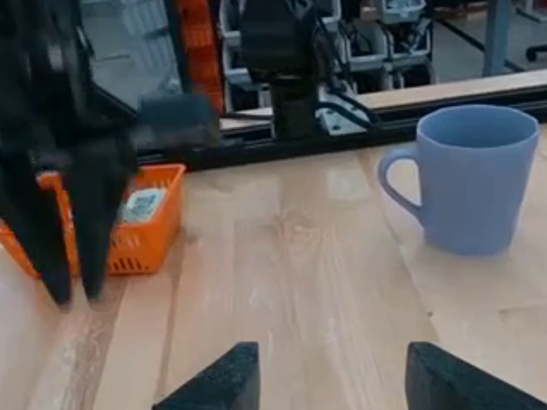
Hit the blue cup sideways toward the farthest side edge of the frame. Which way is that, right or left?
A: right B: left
B

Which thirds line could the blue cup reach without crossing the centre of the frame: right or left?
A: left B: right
B

